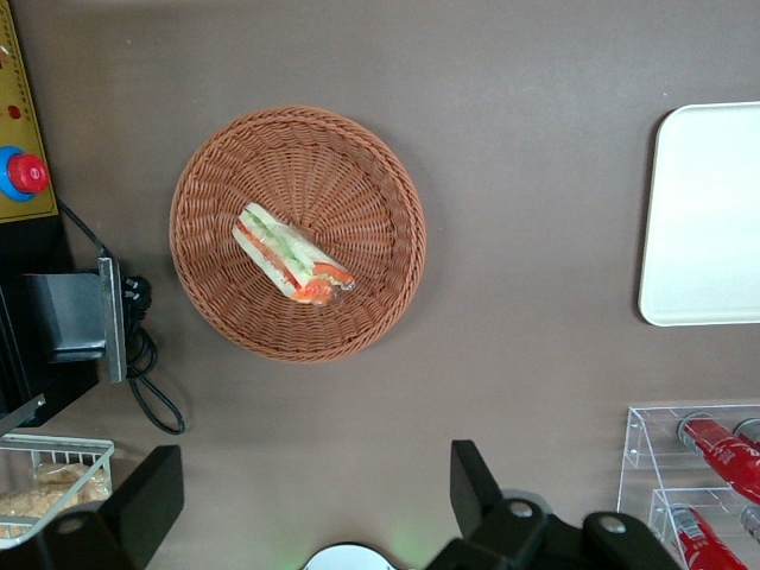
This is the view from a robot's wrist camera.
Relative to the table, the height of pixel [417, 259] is 54 millimeters.
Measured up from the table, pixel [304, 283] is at 123 millimeters.
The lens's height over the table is 567 millimeters.
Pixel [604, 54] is 0 millimeters above the table.
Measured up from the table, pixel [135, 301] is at 27 millimeters.
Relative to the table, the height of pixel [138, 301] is 24 millimeters.
